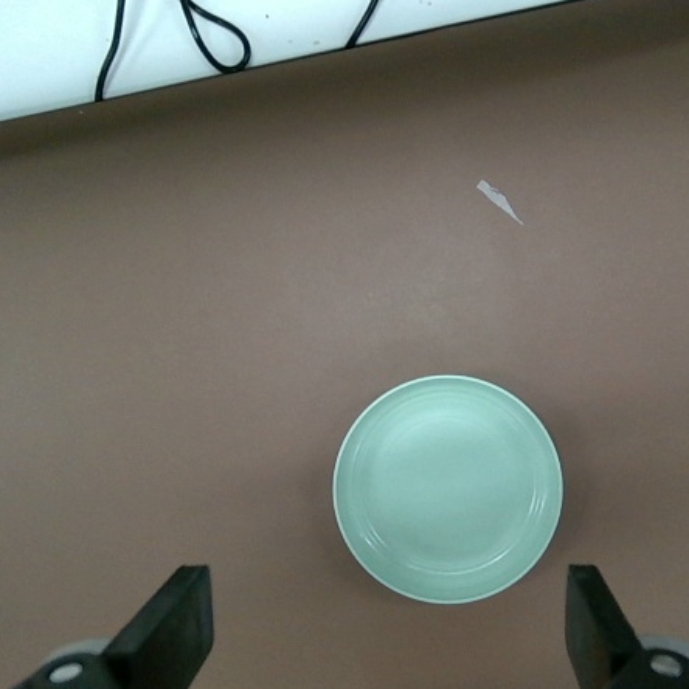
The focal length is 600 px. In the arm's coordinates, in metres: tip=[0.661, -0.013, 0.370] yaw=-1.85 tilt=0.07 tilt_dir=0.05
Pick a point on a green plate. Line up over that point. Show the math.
Green plate: at (449, 469)
Going straight down, the gripper lands at: (427, 409)
Error right in the picture ≈ 0.018 m
Error up in the picture ≈ -0.054 m
Picture right, in the arm's axes = (cos(yaw), sin(yaw)) = (cos(-1.85), sin(-1.85)) = (-0.276, -0.961)
Picture up, in the arm's axes = (-sin(yaw), cos(yaw)) = (0.961, -0.276)
Move = error right × picture right + error up × picture up = 0.018 × (-0.276, -0.961) + (-0.054) × (0.961, -0.276) = (-0.057, -0.002) m
Goal = tip + move = (0.661, -0.013) + (-0.057, -0.002) = (0.604, -0.015) m
Length of the move = √((-0.057)² + (-0.002)²) = 0.057 m
Lined up before the move (within 0.02 m)? 0.057 ≥ 0.02, so no
